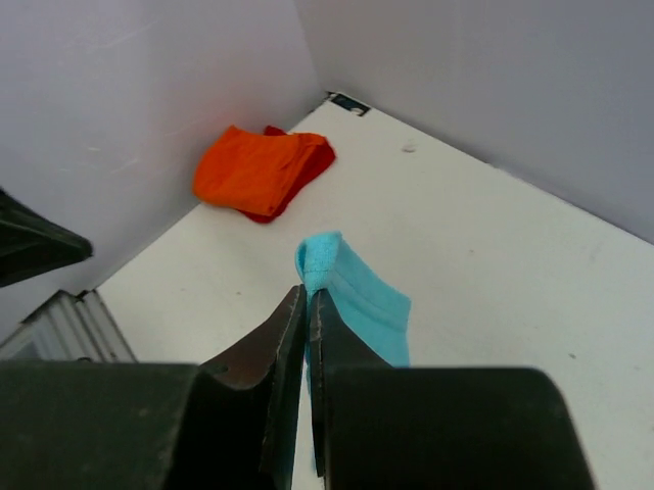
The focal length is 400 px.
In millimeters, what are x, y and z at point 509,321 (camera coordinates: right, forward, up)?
(268, 586, -103)

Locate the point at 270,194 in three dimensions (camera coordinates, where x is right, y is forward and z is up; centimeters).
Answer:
(-10.9, 76.2, 10.8)

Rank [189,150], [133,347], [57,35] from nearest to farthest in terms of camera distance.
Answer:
1. [57,35]
2. [133,347]
3. [189,150]

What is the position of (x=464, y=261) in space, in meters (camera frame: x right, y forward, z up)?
(0.223, 0.652, -0.018)

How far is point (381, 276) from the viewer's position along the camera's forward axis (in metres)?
0.675

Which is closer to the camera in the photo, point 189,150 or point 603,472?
point 603,472

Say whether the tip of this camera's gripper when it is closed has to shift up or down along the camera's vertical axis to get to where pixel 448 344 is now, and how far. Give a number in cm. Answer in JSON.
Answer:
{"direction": "down", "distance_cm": 12.1}

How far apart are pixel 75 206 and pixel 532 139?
0.813 m

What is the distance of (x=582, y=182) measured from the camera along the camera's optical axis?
61.7 centimetres

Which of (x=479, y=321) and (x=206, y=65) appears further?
(x=206, y=65)

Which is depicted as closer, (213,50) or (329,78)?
(213,50)

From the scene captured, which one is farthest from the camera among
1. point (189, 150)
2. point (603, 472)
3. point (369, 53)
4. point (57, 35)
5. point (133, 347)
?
point (189, 150)

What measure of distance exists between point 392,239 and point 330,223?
0.413ft

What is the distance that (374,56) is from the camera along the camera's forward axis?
76.9 cm

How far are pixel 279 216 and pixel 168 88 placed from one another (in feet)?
1.035

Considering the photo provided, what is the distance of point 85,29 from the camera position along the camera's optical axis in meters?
0.608

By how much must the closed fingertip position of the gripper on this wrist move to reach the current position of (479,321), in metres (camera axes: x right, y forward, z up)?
(0.234, 0.447, -0.088)

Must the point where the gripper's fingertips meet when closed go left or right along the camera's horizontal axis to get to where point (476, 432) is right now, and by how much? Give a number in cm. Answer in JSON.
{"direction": "right", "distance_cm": 1.8}

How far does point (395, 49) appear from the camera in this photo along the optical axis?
714 millimetres

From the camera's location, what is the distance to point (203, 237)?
0.818 m

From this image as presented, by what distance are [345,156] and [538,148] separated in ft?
1.197

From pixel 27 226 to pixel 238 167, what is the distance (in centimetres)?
54.6

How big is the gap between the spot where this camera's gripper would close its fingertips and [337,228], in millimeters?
605

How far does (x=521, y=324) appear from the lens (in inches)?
22.78

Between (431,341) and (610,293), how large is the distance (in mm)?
264

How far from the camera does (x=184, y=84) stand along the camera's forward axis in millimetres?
756

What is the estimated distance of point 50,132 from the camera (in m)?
0.650
